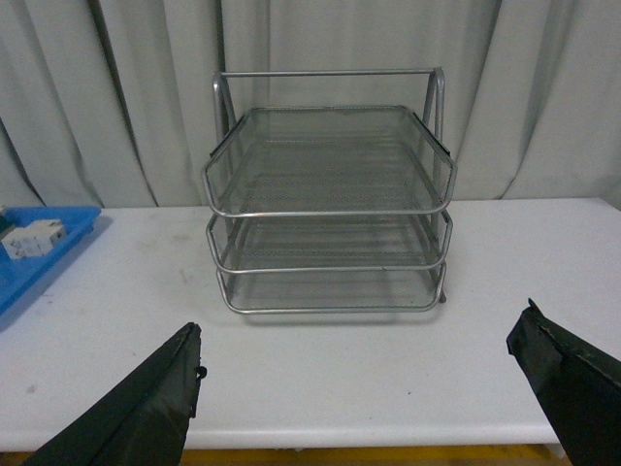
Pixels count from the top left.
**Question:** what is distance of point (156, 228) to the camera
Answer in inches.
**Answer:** 27.1 inches

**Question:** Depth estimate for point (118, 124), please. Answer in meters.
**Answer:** 0.644 meters

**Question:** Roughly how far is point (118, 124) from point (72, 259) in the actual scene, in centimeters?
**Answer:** 23.5 centimeters

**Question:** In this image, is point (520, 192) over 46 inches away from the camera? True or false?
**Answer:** false

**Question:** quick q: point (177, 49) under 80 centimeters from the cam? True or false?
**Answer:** true

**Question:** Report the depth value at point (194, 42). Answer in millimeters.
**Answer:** 568 millimeters

